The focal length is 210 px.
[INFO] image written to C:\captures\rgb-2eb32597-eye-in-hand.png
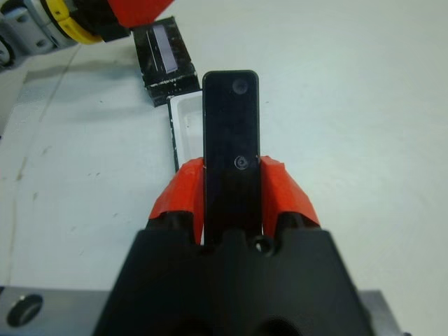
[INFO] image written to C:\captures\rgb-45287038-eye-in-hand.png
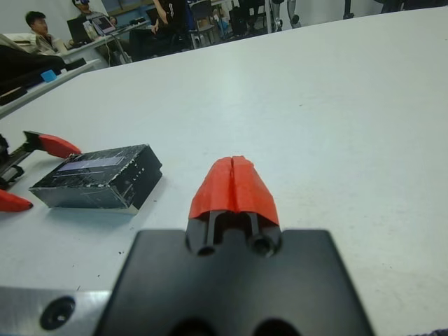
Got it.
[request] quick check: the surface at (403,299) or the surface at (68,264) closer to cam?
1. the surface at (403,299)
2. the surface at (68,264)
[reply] 1
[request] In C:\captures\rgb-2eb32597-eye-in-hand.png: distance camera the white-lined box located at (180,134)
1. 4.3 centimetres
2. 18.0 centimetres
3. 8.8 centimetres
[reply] 2
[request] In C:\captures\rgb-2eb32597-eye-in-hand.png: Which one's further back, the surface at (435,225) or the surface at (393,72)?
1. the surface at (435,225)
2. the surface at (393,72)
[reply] 2
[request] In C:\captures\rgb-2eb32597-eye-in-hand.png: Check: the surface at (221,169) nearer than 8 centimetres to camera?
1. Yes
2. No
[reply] 2
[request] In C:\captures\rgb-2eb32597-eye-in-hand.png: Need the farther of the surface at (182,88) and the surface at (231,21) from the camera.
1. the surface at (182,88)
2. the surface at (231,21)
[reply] 2
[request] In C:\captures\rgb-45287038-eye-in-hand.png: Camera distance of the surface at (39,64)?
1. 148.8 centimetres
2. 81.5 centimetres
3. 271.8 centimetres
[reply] 2
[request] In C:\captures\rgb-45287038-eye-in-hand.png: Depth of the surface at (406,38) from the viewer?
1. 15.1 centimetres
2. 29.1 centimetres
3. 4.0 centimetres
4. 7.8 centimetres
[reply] 2
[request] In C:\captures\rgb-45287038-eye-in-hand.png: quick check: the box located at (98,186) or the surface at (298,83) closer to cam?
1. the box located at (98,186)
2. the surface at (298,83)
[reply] 1
